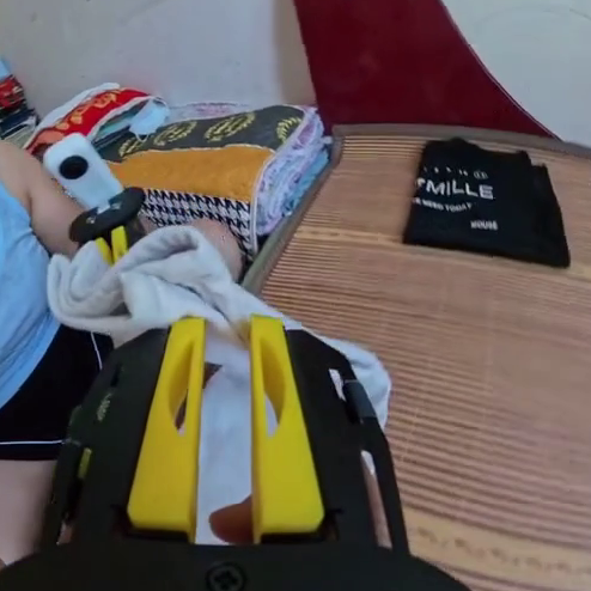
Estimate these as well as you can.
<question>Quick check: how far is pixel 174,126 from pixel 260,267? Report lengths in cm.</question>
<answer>Looks like 93.2 cm.</answer>
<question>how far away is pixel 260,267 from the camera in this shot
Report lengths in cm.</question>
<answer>Estimated at 82.7 cm.</answer>
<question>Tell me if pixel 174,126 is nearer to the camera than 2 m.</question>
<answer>yes</answer>
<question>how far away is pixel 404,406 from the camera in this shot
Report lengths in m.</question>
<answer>It's 0.473 m away.</answer>
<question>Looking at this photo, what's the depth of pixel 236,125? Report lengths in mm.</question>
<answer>Close to 1067 mm.</answer>
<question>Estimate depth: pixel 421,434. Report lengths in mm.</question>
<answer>433 mm, roughly.</answer>
